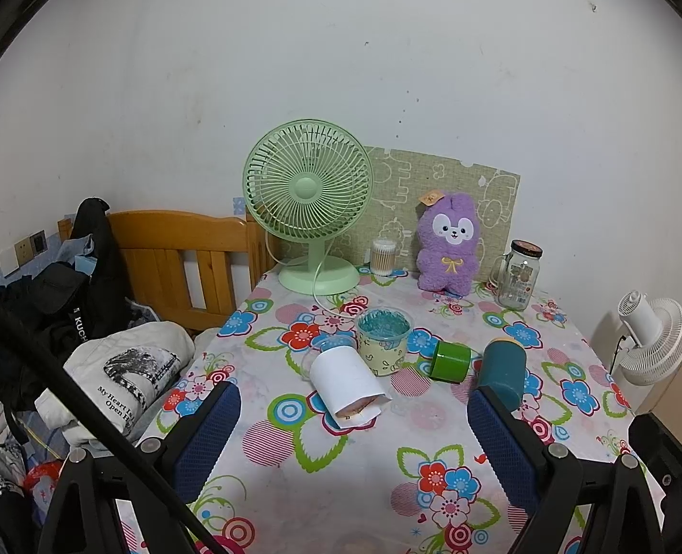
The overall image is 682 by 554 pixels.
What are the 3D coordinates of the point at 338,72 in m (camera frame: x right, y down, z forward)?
(-0.009, -0.462, 0.547)

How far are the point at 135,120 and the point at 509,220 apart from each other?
41.77 inches

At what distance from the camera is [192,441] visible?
0.068m

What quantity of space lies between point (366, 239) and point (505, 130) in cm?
43.6

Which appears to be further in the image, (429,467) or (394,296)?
(394,296)

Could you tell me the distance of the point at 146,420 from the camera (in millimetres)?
385

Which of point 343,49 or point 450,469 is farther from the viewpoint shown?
point 343,49

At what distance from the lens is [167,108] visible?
1.978 ft

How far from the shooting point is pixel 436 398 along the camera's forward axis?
34.1 cm

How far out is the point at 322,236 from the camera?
522 mm

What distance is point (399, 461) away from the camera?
0.258 m

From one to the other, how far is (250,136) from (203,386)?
56.2 cm

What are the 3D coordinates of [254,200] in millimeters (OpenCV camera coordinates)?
(-151, -134, 485)

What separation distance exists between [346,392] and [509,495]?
0.231m

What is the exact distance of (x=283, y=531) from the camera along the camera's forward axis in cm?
18.2

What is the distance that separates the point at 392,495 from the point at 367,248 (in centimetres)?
54.6

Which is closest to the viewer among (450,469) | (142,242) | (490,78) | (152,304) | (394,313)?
(450,469)

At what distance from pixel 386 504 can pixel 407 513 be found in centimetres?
2.2

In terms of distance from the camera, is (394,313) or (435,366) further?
(394,313)

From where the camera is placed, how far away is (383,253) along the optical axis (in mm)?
660

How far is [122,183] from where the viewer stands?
70.1 centimetres

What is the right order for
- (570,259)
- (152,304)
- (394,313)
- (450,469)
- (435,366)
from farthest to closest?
(152,304) > (570,259) > (394,313) > (435,366) > (450,469)

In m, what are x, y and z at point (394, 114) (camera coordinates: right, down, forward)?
(0.114, -0.363, 0.576)
